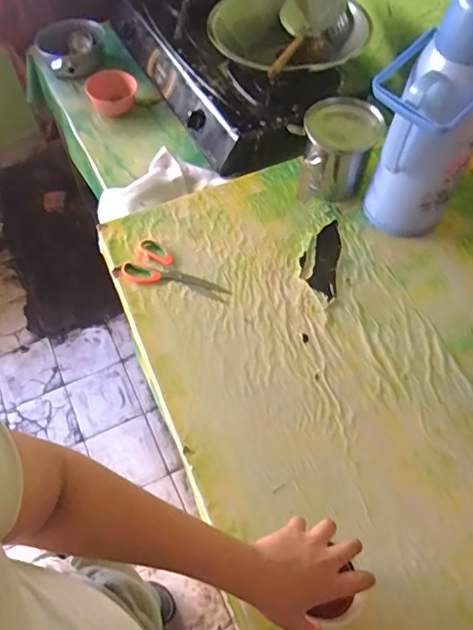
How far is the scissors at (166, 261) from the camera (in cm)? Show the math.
Edge pixels: (114, 276), (226, 289)
Physical span across the line of sight: about 20.5 cm
Apparent span = sqrt((226 - 114)^2 + (289 - 276)^2) = 113 px
Focal length: about 480 px
Depth = focal length * physical span / apparent span = 480 * 20.5 / 113 = 87.1 cm
